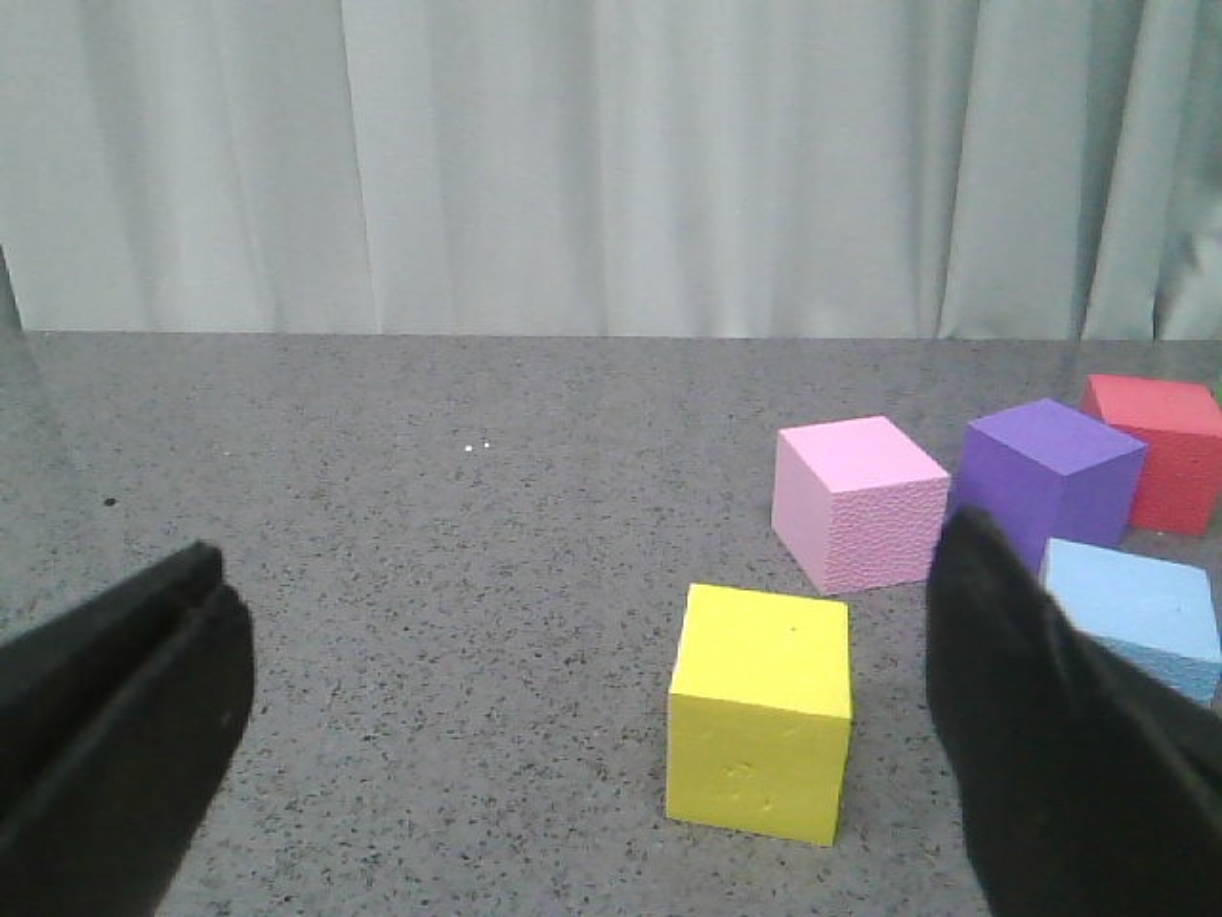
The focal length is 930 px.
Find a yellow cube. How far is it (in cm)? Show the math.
Location: (760, 696)
Edge pixels: (743, 828), (776, 594)
Span in the image = sqrt((776 - 743)**2 + (828 - 594)**2) = 236 px
Physical span ~ 8.4 cm
Distance from the camera = focal length * physical span / span in the image = 930 * 8.4 / 236 = 33.1 cm
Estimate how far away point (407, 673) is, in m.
0.415
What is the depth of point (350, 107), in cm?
68.9
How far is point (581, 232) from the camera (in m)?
0.722
